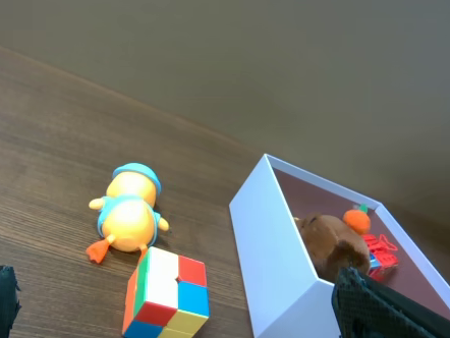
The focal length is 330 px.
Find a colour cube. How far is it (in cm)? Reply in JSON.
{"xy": [166, 311], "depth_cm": 22.7}
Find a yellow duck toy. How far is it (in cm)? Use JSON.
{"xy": [129, 222], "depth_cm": 29.2}
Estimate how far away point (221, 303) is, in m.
0.31
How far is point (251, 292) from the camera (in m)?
0.33
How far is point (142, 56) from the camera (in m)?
0.57
